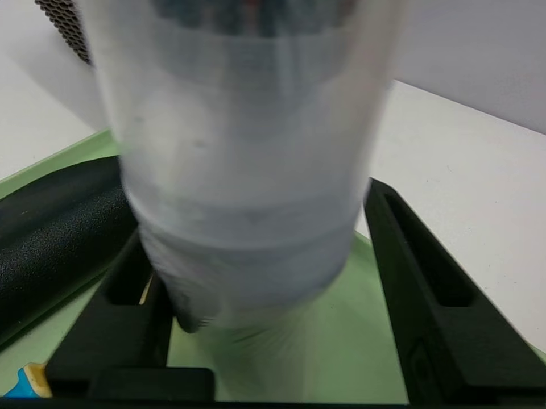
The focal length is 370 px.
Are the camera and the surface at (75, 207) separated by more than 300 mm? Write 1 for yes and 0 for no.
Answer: 0
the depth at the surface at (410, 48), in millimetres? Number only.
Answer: 296
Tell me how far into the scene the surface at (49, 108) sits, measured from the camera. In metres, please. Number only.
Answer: 0.306
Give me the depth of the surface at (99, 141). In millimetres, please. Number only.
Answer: 255
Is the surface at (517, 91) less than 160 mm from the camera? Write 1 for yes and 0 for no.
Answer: 0
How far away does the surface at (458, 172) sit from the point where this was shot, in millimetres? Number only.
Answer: 252
